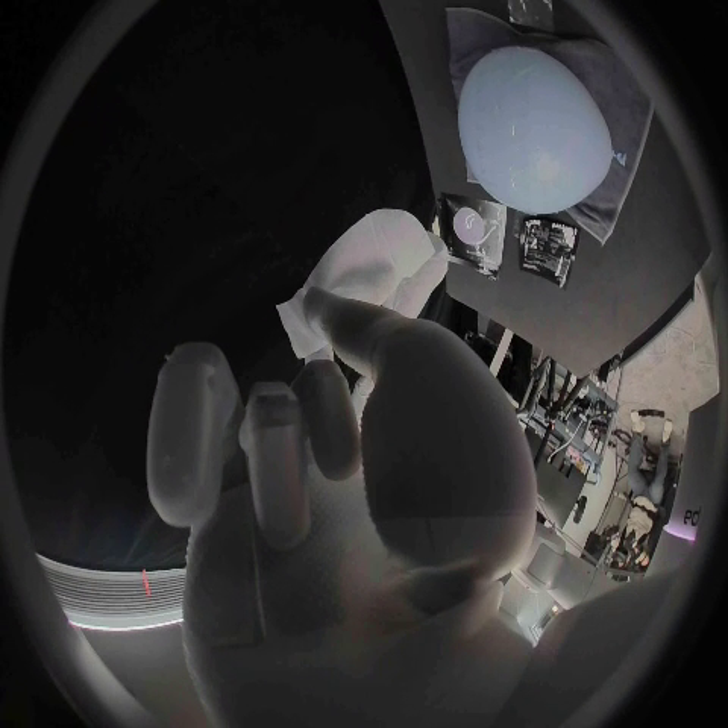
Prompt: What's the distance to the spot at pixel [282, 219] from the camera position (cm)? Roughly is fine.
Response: 46 cm

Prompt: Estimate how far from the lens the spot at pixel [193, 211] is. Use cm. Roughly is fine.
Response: 29 cm

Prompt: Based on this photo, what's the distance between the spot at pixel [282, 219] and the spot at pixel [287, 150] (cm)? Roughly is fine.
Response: 14 cm

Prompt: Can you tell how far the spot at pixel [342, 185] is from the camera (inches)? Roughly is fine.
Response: 21 in

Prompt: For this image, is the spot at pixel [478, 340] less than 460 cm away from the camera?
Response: yes

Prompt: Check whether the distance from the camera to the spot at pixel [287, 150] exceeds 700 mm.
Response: no

